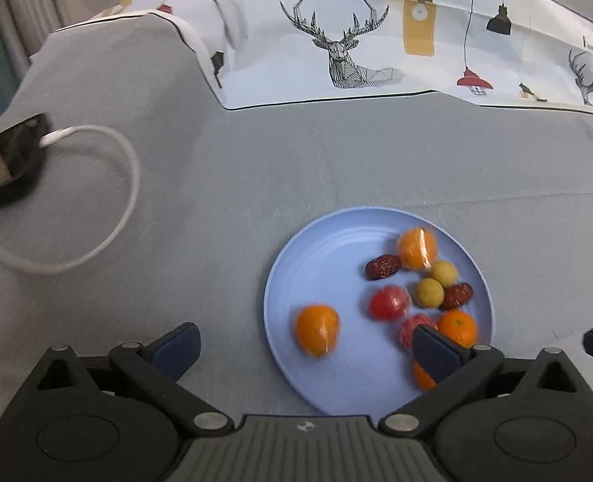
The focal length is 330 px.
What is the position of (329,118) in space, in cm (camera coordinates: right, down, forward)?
(4.3, -16.4, 41.3)

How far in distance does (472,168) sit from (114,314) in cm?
40.6

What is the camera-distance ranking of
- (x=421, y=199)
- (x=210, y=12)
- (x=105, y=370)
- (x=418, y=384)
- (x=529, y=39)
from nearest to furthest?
(x=105, y=370) < (x=418, y=384) < (x=421, y=199) < (x=210, y=12) < (x=529, y=39)

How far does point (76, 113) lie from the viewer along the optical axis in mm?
193

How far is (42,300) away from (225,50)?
43.9cm

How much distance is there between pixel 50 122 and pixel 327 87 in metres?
0.387

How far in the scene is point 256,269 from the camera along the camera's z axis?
0.277 meters

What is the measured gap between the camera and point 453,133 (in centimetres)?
39.7

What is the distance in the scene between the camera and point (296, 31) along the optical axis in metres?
0.451

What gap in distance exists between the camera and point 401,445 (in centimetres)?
5.1

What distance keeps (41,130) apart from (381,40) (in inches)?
20.63

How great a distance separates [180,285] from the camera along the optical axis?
0.230 m

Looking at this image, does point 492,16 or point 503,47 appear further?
point 503,47

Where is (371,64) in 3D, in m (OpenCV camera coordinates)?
(0.121, -0.293, 0.473)

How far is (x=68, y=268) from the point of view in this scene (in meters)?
0.147

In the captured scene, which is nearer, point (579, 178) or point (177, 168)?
point (177, 168)

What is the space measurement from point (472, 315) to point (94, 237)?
0.294 m

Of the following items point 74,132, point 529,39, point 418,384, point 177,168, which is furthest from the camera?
point 529,39

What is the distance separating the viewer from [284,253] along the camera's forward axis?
0.269 meters

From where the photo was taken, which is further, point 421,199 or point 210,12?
point 210,12

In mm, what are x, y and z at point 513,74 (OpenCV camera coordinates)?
(430, -337, 479)

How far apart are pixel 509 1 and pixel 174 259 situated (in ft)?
2.221

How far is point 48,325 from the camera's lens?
13.5 cm
